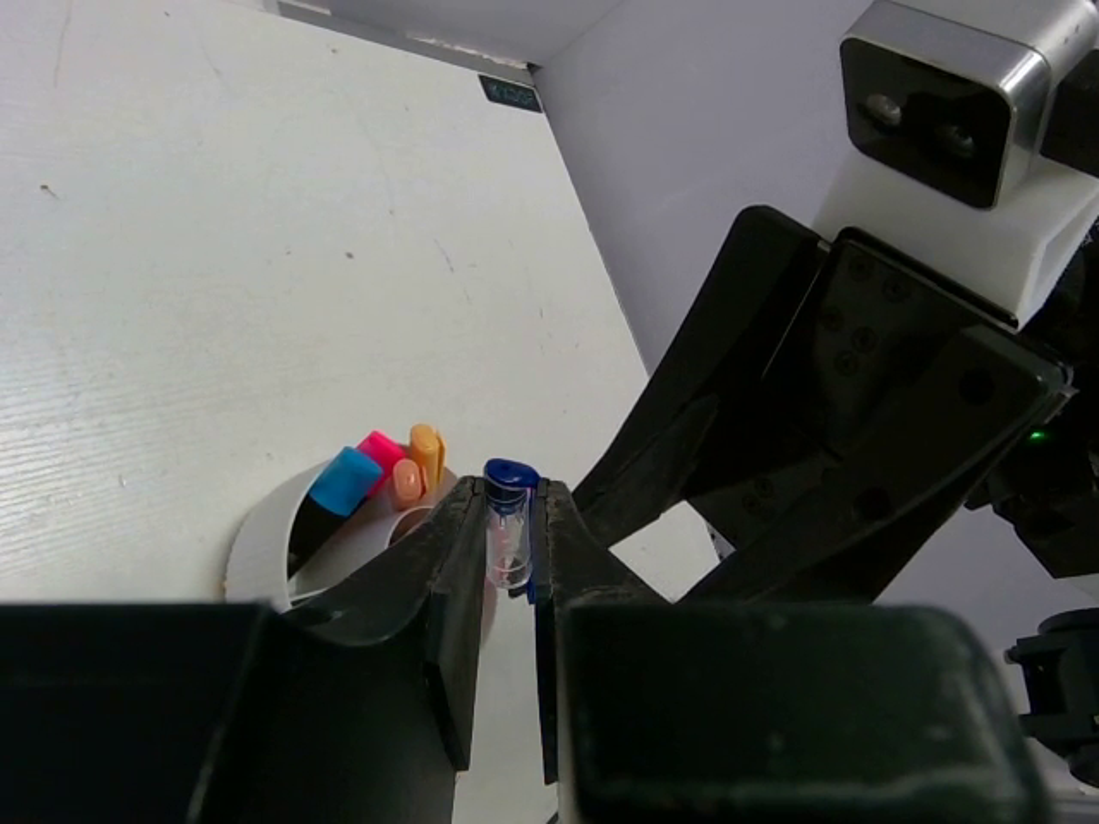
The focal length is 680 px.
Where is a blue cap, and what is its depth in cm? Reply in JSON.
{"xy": [340, 488], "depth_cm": 36.1}
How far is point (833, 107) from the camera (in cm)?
72.1
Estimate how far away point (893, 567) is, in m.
0.171
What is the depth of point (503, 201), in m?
0.730
